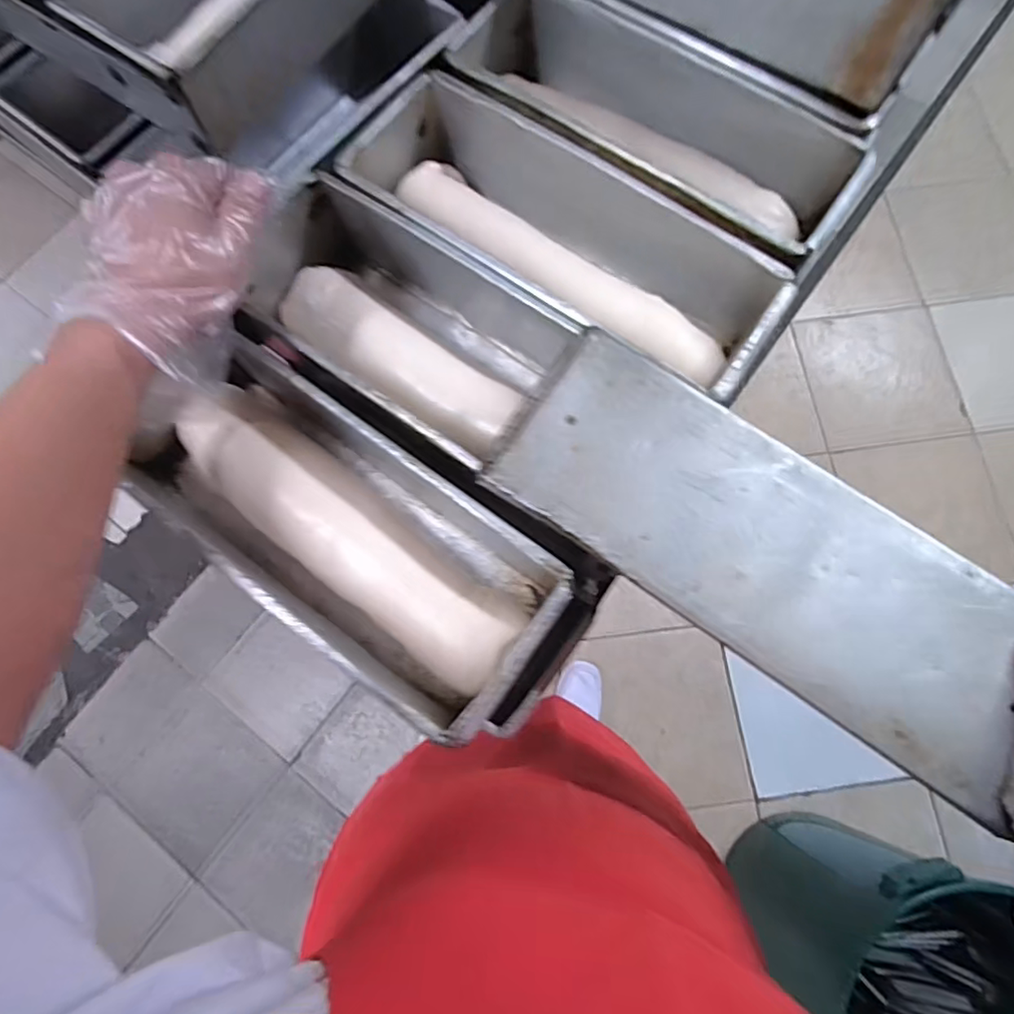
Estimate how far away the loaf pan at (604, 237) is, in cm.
47.6
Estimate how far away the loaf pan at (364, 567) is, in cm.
41.8
